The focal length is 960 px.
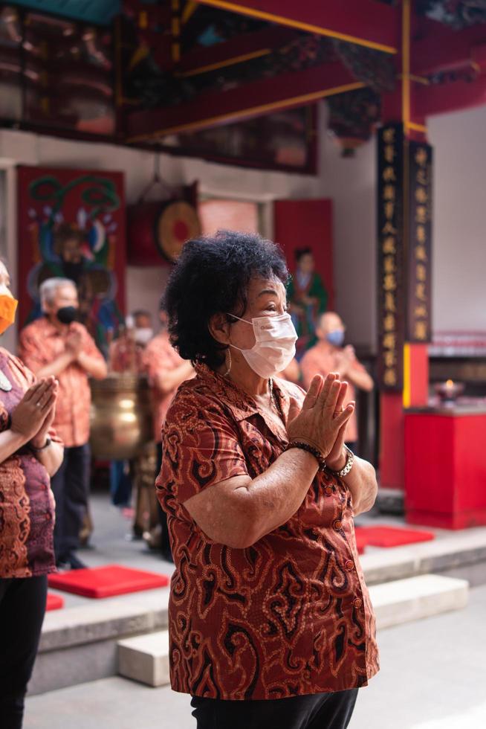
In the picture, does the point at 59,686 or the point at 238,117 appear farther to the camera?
the point at 238,117

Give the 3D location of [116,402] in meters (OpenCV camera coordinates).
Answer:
(-0.65, 0.20, 4.93)

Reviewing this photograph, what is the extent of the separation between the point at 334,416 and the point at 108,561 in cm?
329

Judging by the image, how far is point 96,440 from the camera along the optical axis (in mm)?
4973

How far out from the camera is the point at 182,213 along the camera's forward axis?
773 centimetres

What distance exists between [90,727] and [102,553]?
6.20ft

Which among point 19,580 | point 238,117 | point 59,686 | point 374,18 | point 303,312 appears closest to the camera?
point 19,580

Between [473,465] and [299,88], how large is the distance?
288 cm

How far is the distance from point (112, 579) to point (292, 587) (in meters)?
2.59

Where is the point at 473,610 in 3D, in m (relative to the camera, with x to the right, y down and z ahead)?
(1.06, 1.12, 4.39)

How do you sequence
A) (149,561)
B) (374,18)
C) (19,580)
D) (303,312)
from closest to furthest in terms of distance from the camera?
1. (19,580)
2. (149,561)
3. (374,18)
4. (303,312)

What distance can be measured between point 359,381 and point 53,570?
350 centimetres

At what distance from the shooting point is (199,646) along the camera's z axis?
4.87 ft

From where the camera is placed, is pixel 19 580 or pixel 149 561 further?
pixel 149 561

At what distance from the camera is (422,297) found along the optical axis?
232 inches

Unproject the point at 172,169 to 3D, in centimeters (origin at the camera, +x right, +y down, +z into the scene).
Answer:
(-60, -166, 817)

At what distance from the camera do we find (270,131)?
29.0 feet

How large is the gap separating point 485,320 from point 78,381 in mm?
4882

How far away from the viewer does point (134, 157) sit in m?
7.93

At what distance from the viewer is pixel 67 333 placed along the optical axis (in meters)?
4.43

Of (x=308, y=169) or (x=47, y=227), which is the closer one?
(x=47, y=227)

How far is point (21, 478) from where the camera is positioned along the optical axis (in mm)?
2150

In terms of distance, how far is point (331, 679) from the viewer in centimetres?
148
